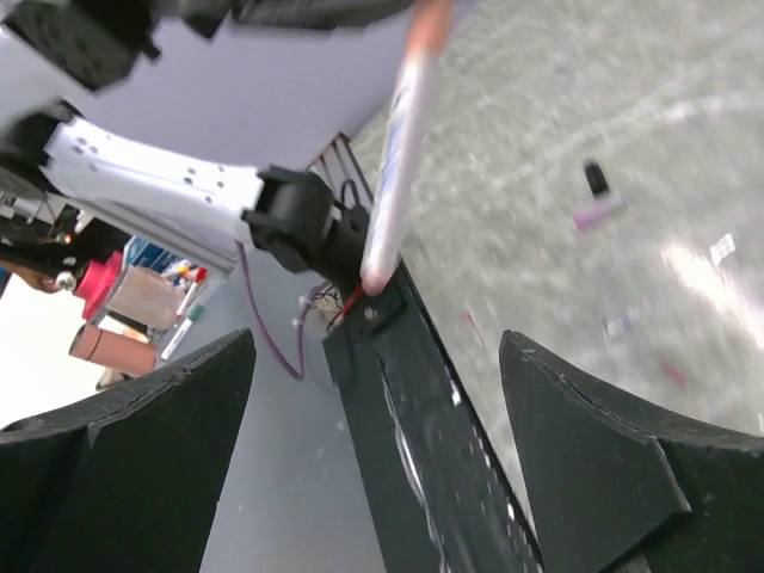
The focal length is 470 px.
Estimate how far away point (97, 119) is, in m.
0.644
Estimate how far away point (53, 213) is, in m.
0.848
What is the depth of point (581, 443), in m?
0.086
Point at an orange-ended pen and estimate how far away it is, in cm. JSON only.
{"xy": [427, 29], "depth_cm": 14.4}
